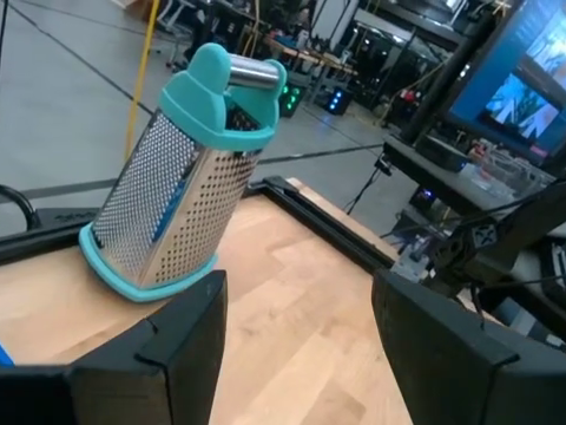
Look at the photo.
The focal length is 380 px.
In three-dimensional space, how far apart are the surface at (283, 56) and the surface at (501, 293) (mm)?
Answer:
4554 millimetres
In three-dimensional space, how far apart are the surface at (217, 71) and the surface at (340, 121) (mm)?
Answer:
5756 millimetres
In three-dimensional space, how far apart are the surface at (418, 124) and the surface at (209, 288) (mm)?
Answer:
1172 millimetres
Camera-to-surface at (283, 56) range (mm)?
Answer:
Roughly 4856 millimetres from the viewpoint.
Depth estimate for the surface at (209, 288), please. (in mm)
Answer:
Looks like 90 millimetres.
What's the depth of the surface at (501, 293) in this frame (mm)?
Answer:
Estimated at 879 millimetres.
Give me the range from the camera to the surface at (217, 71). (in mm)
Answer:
I'd estimate 291 millimetres.
